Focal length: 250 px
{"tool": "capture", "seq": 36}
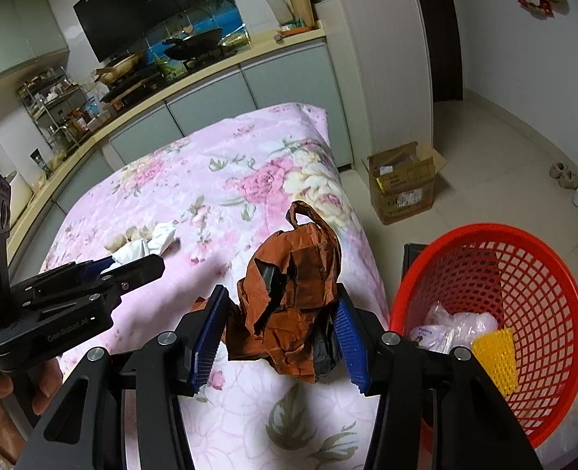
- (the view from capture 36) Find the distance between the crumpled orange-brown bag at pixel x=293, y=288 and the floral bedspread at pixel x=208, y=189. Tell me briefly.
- 254 millimetres or so.
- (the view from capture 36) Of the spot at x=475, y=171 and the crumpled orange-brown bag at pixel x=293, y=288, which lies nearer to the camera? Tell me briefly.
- The crumpled orange-brown bag at pixel x=293, y=288 is the nearer one.
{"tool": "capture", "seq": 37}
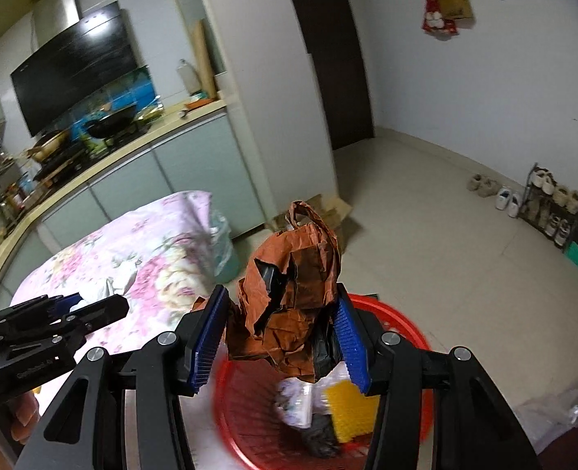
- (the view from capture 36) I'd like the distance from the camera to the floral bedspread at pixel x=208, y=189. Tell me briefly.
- Around 316 millimetres.
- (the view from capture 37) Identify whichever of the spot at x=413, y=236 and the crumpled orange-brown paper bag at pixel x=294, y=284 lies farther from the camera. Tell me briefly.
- The more distant is the spot at x=413, y=236.
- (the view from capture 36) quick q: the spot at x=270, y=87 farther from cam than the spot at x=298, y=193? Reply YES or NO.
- YES
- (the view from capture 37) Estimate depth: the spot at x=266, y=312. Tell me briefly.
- Its depth is about 103 millimetres.
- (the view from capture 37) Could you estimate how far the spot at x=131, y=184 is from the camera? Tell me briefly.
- It's 994 millimetres away.
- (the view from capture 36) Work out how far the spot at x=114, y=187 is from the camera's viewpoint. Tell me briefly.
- The depth is 460 millimetres.
